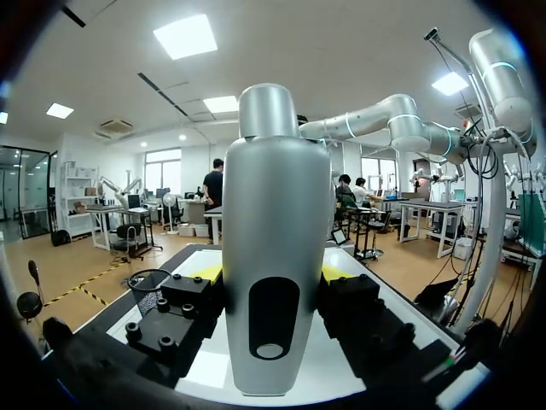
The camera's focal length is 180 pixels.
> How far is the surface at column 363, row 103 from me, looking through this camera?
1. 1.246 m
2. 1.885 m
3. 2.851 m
3.
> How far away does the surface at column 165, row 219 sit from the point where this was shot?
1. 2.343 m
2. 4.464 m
2.
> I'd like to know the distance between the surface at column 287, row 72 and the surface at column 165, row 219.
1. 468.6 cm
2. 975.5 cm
1.
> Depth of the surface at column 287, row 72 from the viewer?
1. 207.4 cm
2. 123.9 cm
1.
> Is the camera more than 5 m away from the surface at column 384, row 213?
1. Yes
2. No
2.
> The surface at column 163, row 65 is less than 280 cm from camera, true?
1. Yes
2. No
1.
